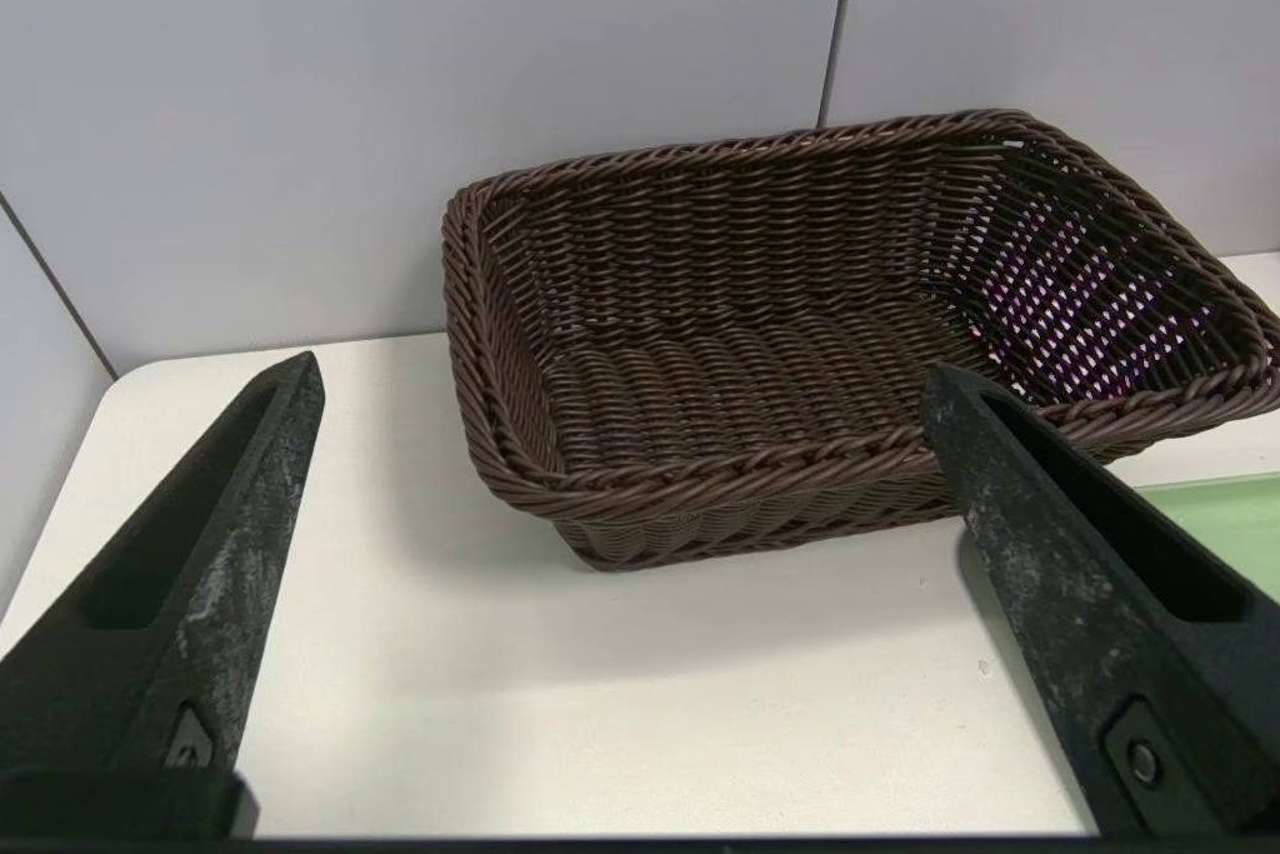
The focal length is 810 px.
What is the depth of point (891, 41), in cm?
36.6
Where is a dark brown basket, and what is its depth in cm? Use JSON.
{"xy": [715, 293], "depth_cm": 42.3}
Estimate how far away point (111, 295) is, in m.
0.435
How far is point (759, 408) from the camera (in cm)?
39.2
